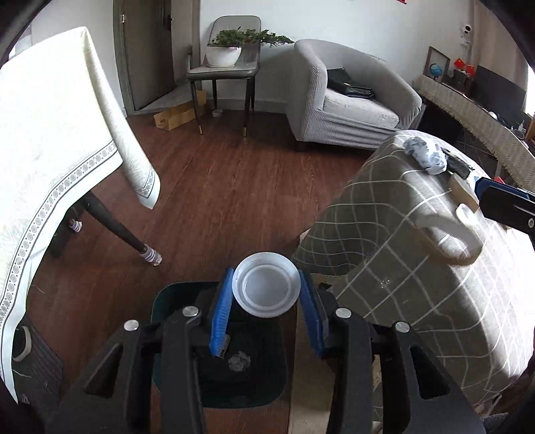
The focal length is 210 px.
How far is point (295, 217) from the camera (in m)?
0.82
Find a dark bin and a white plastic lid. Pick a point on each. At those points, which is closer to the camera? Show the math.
Dark bin: at (219, 387), depth: about 40.4 cm
White plastic lid: at (266, 289), depth: about 11.2 cm
Comparison: 11.2 < 40.4
Closer: white plastic lid
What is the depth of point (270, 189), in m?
0.91
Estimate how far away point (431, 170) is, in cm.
18.2
